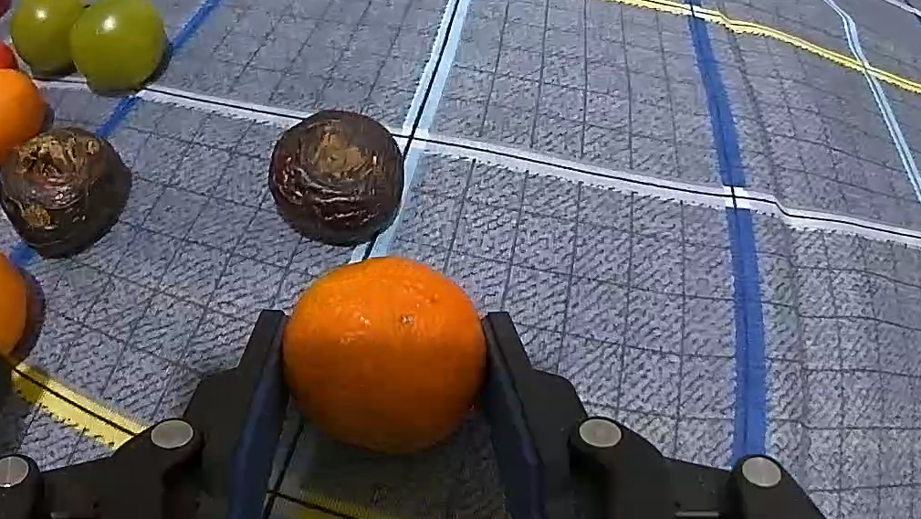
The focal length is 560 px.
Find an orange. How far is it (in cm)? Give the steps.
Pixel: (383, 350)
Endpoints: (290, 313), (478, 393)
Apparent span = sqrt((478 - 290)^2 + (393 - 313)^2) = 204 px
Actual span ≈ 3.8 cm
Distance from the camera = focal length * actual span / apparent span = 560 * 3.8 / 204 = 10.4 cm
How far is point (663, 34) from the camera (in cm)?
20.4
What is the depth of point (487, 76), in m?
0.19
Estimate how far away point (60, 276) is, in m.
0.14
